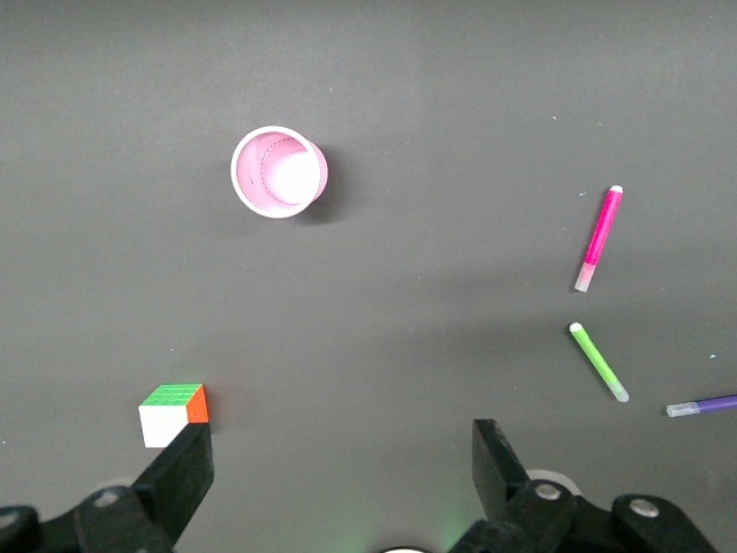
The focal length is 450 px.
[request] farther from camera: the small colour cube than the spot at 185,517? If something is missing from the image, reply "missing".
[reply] Yes.
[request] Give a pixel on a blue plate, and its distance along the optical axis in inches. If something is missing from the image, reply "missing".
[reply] missing
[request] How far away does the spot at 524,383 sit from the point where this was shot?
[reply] 24 in from the camera.
